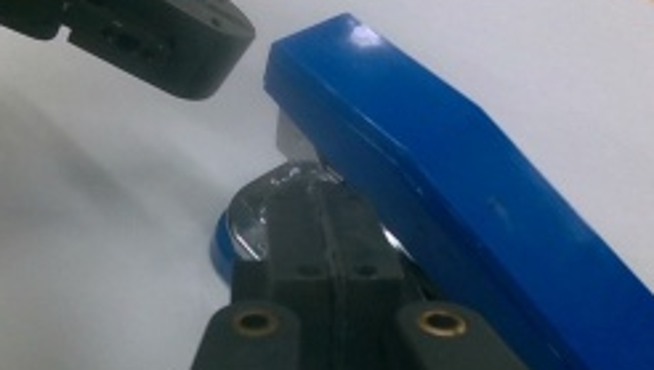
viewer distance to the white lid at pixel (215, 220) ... Not in frame
Euclidean distance the spot at (503, 177) to the spot at (370, 115) ... 1.1 inches
sensor-to-stapler at pixel (498, 235) distance ... 4.1 inches
